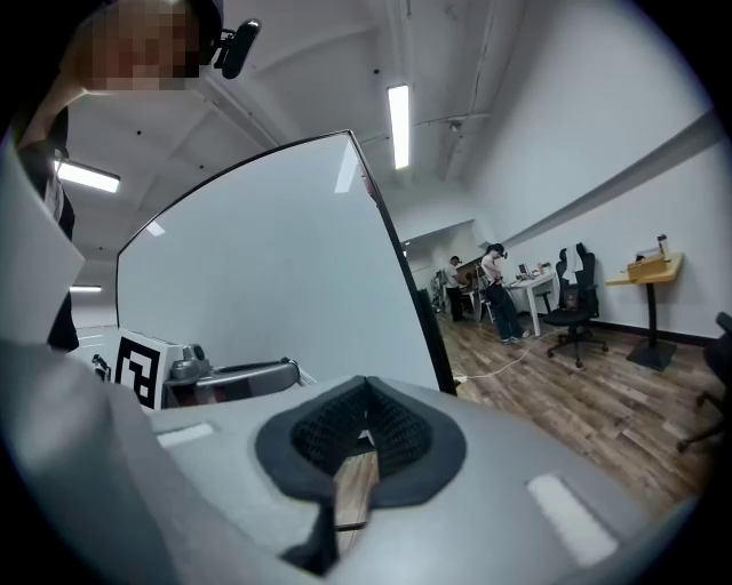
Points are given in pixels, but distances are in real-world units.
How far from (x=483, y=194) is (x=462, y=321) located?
2.81m

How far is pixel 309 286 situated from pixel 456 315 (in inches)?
160.68

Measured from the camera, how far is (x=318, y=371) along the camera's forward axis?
38.3 centimetres

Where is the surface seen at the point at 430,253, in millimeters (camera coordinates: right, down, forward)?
(1528, -898, 3972)

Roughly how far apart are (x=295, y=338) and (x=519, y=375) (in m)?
2.10

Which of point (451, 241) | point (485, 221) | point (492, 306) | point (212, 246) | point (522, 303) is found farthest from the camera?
point (451, 241)

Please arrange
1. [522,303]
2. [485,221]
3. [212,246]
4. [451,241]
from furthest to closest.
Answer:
1. [451,241]
2. [485,221]
3. [522,303]
4. [212,246]

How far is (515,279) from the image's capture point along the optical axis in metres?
2.53

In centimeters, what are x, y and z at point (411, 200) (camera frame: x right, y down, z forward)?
(87.6, -179.0, 315.8)

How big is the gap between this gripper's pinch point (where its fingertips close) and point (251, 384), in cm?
11.5

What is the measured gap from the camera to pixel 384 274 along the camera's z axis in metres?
0.42

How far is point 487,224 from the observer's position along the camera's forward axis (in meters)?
2.96

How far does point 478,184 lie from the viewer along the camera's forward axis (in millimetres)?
2644

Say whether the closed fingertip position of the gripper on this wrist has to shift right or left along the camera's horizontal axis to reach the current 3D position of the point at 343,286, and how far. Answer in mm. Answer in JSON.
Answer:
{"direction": "left", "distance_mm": 49}

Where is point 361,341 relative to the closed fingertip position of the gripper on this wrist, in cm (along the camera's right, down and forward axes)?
(-0.5, 6.7, 29.1)

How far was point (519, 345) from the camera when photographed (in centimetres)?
180.3

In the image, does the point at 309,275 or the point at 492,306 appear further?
the point at 492,306

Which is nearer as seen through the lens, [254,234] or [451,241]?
[254,234]

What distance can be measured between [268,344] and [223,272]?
23.5 centimetres

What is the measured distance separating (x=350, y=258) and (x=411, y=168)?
3.35 meters

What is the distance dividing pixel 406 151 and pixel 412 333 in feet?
8.14

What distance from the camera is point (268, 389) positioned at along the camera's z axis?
0.15 meters

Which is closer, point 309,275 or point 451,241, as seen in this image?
point 309,275

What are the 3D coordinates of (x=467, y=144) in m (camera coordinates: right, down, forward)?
(1.691, -2.469, 2.156)

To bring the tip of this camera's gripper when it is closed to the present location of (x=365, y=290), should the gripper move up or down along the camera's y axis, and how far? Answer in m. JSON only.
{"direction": "up", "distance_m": 0.052}

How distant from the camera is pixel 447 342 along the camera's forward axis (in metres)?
3.00

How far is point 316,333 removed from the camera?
393 millimetres
